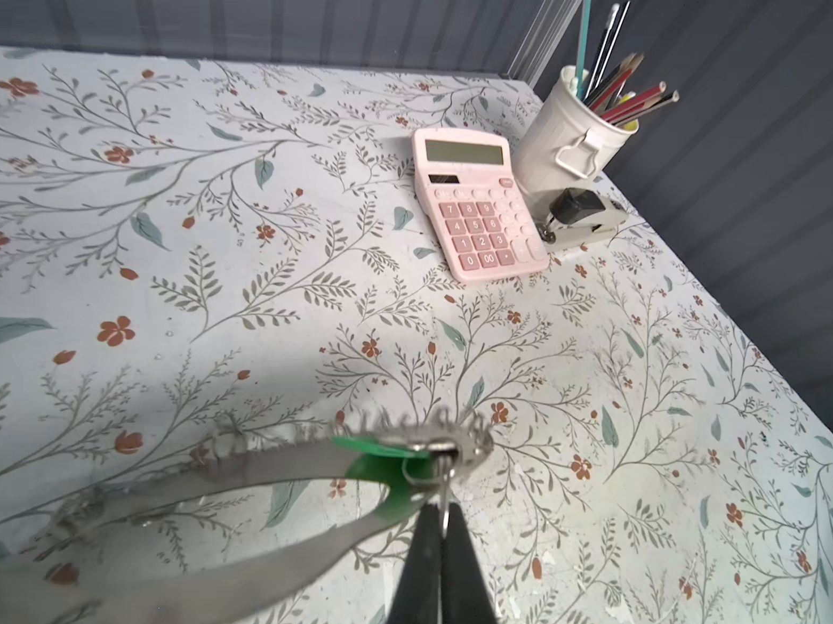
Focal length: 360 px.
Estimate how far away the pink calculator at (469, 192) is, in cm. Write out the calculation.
True size ≈ 14.7 cm
Edge pixels: (447, 128), (500, 277)
Size in pixels = sqrt((500 - 447)^2 + (277 - 128)^2) = 158 px
Distance from the camera = focal length * true size / size in pixels = 360 * 14.7 / 158 = 33.5 cm
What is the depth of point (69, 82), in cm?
26.3
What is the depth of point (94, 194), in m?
0.231
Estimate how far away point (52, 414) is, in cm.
17.2
